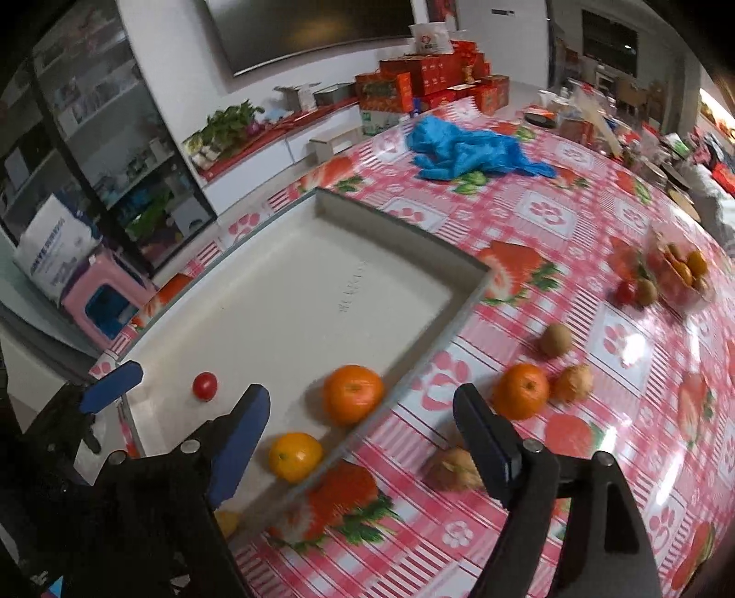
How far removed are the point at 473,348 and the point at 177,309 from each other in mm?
270

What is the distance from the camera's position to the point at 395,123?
1.521 metres

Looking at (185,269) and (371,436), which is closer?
(371,436)

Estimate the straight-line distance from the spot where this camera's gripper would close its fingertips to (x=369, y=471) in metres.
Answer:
0.072

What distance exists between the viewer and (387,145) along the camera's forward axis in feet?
1.183

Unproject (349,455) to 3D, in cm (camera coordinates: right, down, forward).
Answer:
(-0.7, 9.3, 17.0)

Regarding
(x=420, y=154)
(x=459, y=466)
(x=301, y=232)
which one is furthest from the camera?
(x=420, y=154)

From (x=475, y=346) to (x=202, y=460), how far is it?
187mm

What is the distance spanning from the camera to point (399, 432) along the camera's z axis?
173 millimetres

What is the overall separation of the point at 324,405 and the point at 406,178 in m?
0.301

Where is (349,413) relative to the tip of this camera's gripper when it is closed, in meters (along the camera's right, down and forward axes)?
(-0.007, 0.020, 0.026)

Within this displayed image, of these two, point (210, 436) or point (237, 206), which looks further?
point (237, 206)

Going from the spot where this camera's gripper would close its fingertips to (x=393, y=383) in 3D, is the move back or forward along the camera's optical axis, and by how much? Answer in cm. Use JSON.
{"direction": "forward", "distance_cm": 6.0}

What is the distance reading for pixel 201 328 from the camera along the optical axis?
9.76 inches

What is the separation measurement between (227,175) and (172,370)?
1.379 m

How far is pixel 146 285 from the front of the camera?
1025mm

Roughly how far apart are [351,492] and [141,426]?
0.614ft

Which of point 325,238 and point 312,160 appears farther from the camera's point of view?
point 312,160

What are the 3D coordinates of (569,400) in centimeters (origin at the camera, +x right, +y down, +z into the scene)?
(14.3, 5.9, 14.8)

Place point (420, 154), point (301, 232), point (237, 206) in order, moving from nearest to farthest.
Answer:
point (301, 232)
point (420, 154)
point (237, 206)

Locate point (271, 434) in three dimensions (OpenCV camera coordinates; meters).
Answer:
(-0.063, 0.086, 0.182)

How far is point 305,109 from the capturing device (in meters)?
1.424

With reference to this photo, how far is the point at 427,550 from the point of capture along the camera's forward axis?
12.5 cm

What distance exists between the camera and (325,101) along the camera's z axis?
1462 mm

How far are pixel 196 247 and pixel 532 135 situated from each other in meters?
1.471

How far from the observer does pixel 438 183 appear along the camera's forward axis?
319 millimetres

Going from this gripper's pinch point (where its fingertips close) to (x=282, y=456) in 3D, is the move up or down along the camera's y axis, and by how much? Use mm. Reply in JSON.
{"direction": "down", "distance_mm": 43}
